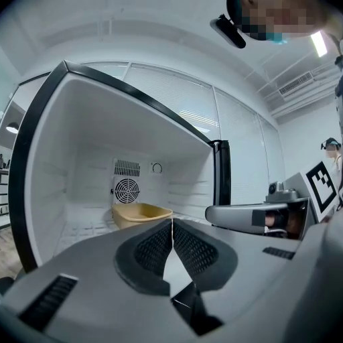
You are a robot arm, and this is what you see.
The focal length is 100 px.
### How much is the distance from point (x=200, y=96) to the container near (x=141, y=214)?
1307 mm

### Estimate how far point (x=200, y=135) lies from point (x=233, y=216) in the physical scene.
221 mm

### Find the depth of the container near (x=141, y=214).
314 mm

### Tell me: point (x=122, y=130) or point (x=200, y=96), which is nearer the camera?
point (x=122, y=130)

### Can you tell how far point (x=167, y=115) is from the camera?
174 mm

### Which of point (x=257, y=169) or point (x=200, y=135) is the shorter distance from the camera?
point (x=200, y=135)

